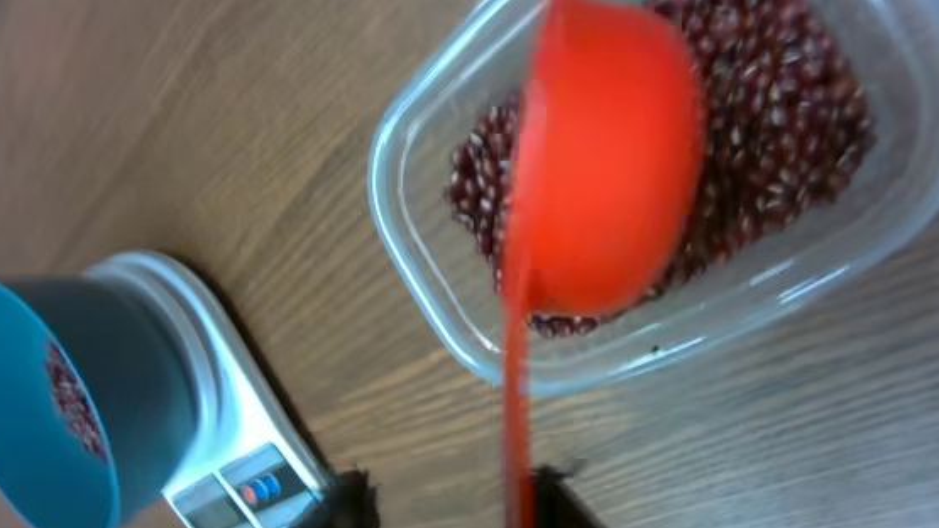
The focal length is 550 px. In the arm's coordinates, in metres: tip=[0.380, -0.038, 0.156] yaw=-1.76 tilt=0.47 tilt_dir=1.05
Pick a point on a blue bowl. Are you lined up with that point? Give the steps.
Blue bowl: pixel (76, 495)
Spot straight below the gripper: (603, 320)
Error right in the image ≈ -0.323 m
Error up in the image ≈ -0.160 m
Image right, in the arm's axes = (cos(yaw), sin(yaw)) = (cos(-1.76), sin(-1.76)) = (-0.188, -0.982)
Image up, in the arm's axes = (-sin(yaw), cos(yaw)) = (0.982, -0.188)
Move = error right * image right + error up * image up = -0.323 * (-0.188, -0.982) + (-0.160) * (0.982, -0.188) = (-0.096, 0.347) m
New position = tip + move = (0.380, -0.038) + (-0.096, 0.347) = (0.284, 0.309) m
Length of the move = sqrt((-0.096)^2 + 0.347^2) = 0.360 m
Lined up (within 0.02 m)? 0.360 >= 0.02, so no
